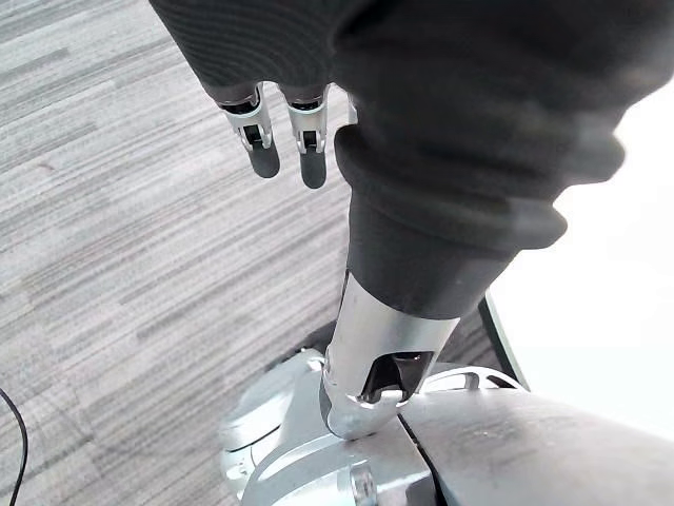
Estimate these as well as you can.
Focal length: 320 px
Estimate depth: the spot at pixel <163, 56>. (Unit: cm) approx. 69.0 centimeters
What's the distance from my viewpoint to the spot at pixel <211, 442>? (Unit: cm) approx. 52.4 centimeters
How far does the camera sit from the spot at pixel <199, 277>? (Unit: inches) approx. 23.0 inches
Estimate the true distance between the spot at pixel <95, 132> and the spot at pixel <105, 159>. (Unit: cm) approx. 6.6 centimeters
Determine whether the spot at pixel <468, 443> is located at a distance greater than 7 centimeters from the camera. yes
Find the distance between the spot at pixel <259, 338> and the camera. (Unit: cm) approx. 57.0 centimeters
